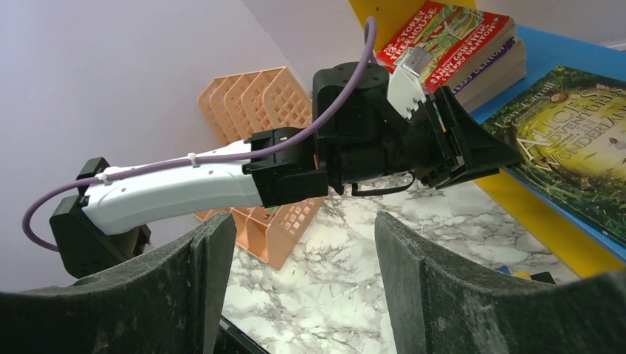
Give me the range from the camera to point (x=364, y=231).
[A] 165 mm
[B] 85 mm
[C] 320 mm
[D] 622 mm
[D]
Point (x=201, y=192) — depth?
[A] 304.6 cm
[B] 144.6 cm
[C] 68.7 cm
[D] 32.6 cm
[D]
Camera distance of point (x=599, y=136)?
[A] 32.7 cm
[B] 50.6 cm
[A]
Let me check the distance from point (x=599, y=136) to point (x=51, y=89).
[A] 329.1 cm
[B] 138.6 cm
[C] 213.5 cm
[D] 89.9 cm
[D]
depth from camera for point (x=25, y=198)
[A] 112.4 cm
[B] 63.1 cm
[B]
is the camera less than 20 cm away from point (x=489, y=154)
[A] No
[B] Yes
[A]
